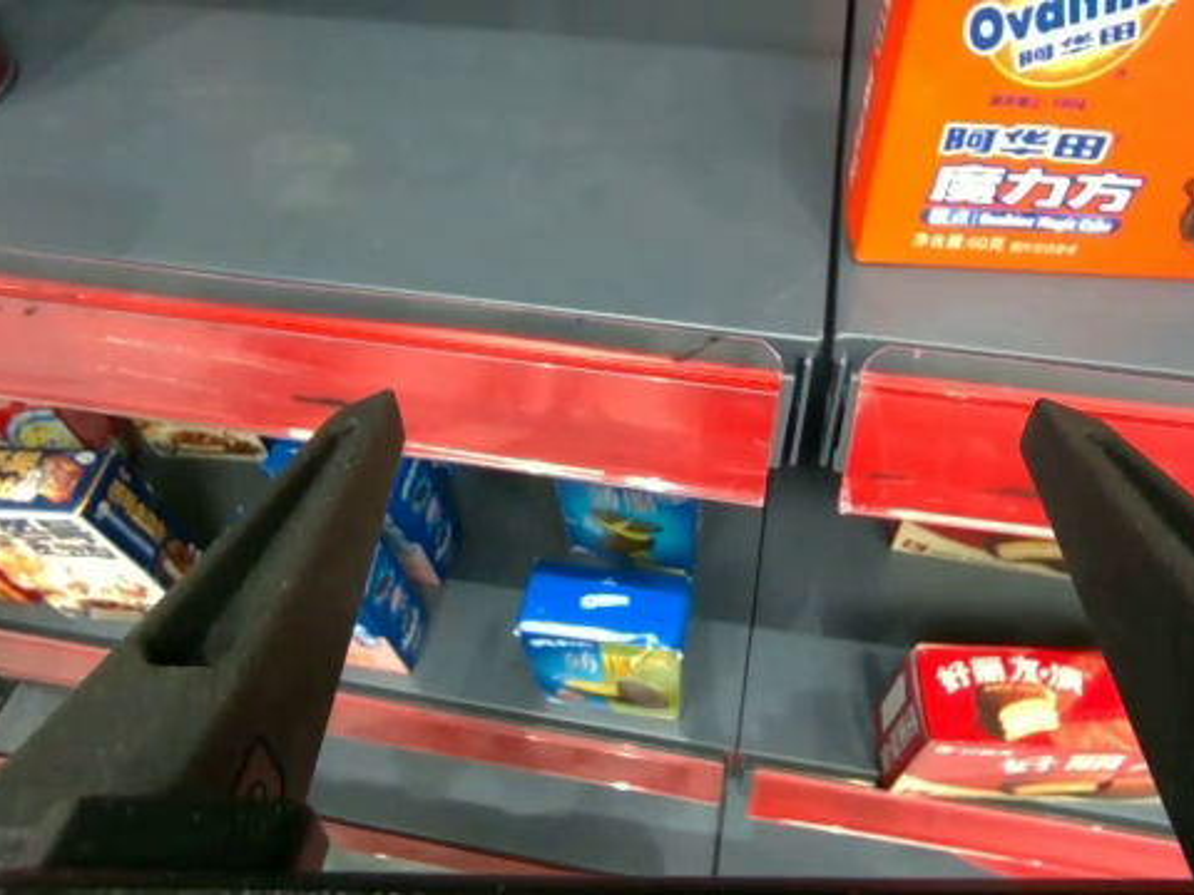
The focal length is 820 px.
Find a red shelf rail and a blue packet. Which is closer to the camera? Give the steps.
Red shelf rail: at (317, 349), depth ≈ 23.1 cm
Blue packet: at (603, 632), depth ≈ 48.8 cm
Comparison: 23.1 < 48.8
Closer to the camera: red shelf rail
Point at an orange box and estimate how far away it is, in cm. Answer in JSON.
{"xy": [1150, 125], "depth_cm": 19.1}
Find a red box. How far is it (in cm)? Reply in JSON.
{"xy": [1013, 709], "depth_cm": 48.1}
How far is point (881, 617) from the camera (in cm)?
63.1
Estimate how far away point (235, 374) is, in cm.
24.2
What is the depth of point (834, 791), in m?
0.575
